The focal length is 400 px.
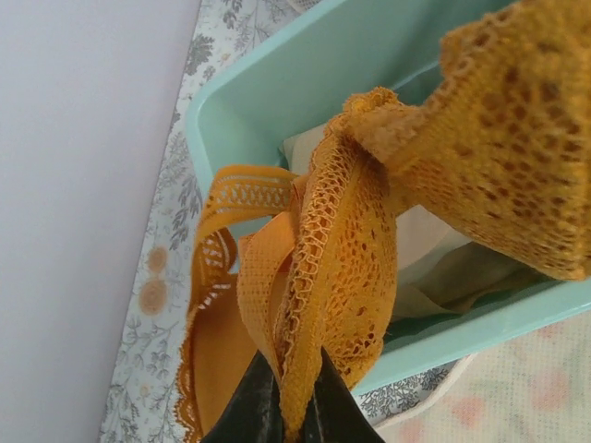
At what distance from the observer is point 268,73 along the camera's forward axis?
27.6 centimetres

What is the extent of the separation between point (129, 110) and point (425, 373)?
1.284 feet

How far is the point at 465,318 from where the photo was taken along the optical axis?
181 mm

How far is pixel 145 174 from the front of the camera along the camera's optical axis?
46.4 centimetres

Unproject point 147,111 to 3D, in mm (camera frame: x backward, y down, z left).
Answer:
(-461, -129, 174)

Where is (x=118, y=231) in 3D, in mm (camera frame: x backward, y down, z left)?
(-433, 11, 195)

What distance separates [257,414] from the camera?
0.060 m

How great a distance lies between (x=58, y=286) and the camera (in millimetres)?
371

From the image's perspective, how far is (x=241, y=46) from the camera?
469 mm

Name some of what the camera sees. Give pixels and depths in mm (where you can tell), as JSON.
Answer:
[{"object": "pale cloth", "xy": [436, 268]}, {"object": "teal bin", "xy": [481, 317], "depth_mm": 170}]

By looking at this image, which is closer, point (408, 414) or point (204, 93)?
point (204, 93)

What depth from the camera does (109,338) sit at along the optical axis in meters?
0.431

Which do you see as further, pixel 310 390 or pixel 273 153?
pixel 273 153

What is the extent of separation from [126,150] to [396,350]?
0.370 m

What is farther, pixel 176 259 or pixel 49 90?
pixel 176 259

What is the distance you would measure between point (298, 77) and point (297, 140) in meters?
0.053

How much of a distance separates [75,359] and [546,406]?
1.344 feet

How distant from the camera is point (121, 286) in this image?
17.39 inches
